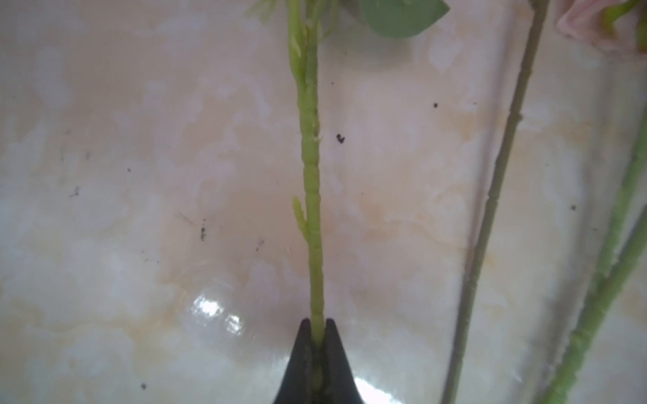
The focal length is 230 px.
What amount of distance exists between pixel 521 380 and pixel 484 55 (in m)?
0.15

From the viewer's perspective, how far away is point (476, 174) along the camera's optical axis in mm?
111

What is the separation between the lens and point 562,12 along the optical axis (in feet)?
0.37

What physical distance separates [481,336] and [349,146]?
0.346 feet

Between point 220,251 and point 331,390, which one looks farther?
point 220,251

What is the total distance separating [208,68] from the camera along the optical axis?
103 mm

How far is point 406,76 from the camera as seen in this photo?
0.11 metres

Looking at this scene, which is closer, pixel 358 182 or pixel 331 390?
pixel 331 390

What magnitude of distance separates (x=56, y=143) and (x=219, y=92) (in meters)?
0.08

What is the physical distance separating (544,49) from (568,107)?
0.03 meters

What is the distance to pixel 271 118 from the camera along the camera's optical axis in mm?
105

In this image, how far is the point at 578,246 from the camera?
0.12 metres

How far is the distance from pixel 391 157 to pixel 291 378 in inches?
3.50

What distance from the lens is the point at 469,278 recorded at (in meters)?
0.11

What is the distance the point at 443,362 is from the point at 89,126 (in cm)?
19.3

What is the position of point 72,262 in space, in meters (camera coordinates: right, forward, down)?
(-0.114, 0.101, 0.026)

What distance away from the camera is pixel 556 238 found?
0.11m

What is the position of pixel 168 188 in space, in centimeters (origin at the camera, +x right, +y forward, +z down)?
(-7.1, 10.3, -0.6)

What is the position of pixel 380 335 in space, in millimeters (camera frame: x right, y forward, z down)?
(27, 110, 59)

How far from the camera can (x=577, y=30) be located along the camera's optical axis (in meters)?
0.11

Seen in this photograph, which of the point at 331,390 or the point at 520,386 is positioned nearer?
the point at 331,390
